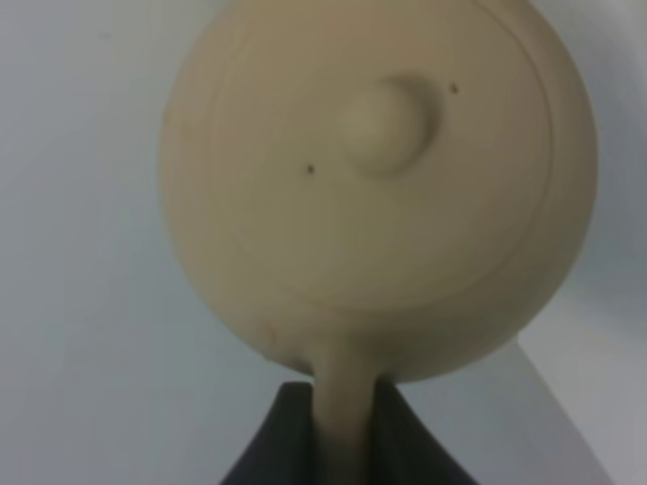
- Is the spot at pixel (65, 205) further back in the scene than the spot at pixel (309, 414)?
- Yes.
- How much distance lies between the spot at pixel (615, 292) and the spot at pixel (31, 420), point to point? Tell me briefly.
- 26.0 centimeters or so.
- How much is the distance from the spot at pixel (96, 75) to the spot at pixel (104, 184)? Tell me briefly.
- About 4.8 centimeters, straight-line.
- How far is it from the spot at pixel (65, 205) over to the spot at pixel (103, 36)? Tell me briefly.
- Looks like 7.7 centimeters.
